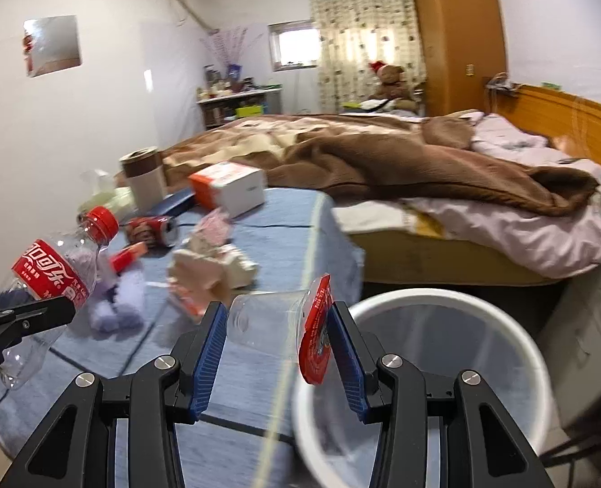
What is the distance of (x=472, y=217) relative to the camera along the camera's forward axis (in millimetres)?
558

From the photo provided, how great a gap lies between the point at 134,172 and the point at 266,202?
0.902 ft

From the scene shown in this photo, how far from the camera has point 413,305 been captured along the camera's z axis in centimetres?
27.9

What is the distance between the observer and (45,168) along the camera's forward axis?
934 mm

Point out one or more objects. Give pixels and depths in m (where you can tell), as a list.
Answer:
- white bin [461,336]: 0.267 m
- plastic cup [275,320]

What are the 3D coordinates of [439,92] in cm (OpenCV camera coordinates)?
(108.8, -113.2, 167.9)

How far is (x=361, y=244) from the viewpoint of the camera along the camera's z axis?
2.161 ft

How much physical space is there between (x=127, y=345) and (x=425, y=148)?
74.0 cm

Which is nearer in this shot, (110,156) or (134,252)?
(134,252)

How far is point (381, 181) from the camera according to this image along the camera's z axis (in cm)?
70.2

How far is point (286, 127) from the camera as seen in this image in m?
1.405

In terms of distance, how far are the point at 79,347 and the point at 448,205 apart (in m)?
0.737

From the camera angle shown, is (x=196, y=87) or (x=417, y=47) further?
(x=196, y=87)

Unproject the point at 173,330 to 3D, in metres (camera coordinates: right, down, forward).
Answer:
(-0.133, 0.093, 0.262)

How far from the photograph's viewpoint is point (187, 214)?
0.498m

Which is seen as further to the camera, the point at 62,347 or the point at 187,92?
the point at 187,92

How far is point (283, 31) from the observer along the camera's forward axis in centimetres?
214.5

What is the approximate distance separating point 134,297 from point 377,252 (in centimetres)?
54.6
